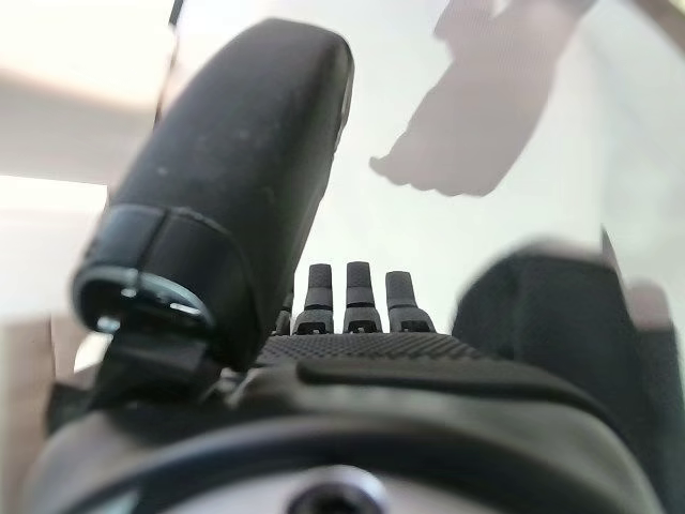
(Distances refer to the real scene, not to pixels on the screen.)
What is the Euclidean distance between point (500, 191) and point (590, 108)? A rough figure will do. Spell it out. nine centimetres
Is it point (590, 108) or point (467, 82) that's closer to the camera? point (590, 108)
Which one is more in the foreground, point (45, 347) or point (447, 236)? point (447, 236)
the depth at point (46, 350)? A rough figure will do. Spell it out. one hundred sixty-five centimetres
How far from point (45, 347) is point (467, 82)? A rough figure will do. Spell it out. two hundred fourteen centimetres
